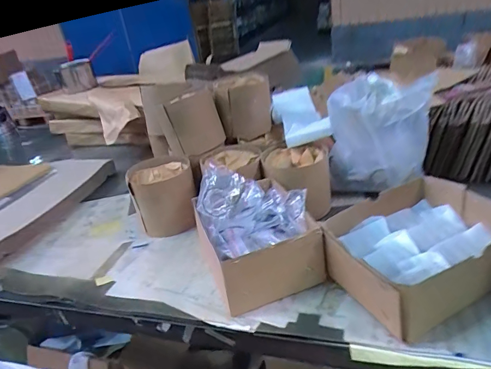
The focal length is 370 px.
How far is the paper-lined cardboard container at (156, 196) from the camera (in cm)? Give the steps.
Edge pixels: (160, 156), (160, 237)
Real size ≈ 16.2 cm
Apparent size = 237 - 156 = 81 px
Depth = focal length · real size / apparent size = 370 · 16.2 / 81 = 74.0 cm
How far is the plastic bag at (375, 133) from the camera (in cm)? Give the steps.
Edge pixels: (374, 72), (374, 192)
Real size ≈ 21.7 cm
Apparent size = 192 - 72 = 120 px
Depth = focal length · real size / apparent size = 370 · 21.7 / 120 = 66.9 cm
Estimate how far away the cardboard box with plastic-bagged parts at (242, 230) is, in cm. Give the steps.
Edge pixels: (207, 162), (262, 306)
Real size ≈ 23.8 cm
Apparent size = √((262 - 207)² + (306 - 162)²) = 154 px
Depth = focal length · real size / apparent size = 370 · 23.8 / 154 = 57.2 cm
